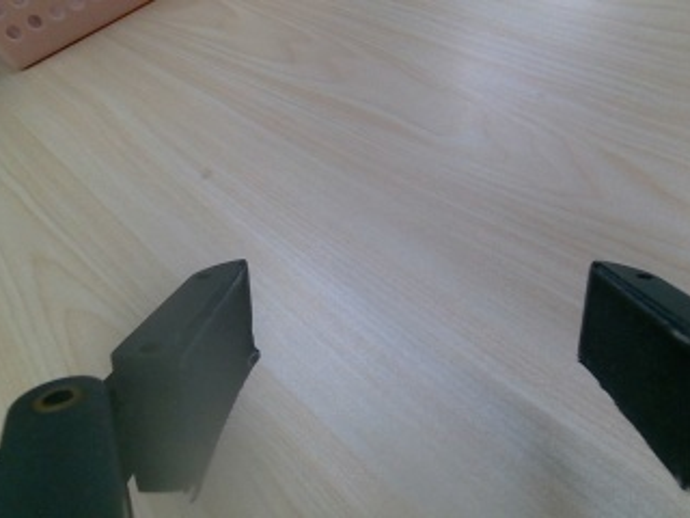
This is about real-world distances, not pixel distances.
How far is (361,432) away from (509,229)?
0.090 metres

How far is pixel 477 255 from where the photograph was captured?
0.167 m

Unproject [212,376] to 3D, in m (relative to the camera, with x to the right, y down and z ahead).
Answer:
(-0.022, 0.020, 0.080)

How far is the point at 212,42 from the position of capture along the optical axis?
1.007ft

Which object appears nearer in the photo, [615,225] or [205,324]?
[205,324]

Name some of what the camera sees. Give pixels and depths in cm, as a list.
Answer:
- basket (37, 26): 32.6 cm

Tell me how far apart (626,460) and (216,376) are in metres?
0.109

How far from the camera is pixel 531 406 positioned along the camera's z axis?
0.435 feet

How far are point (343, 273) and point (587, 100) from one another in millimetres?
136

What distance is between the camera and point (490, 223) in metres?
0.175

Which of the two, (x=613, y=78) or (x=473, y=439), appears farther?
(x=613, y=78)

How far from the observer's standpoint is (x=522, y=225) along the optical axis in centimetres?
17.1

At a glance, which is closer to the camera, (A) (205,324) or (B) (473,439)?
(A) (205,324)

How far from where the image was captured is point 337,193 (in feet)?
0.658

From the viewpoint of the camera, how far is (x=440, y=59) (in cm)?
24.4

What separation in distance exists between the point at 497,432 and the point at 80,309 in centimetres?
16.3

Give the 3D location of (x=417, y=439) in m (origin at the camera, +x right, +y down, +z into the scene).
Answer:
(0.021, 0.052, 0.135)

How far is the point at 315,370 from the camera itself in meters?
0.155
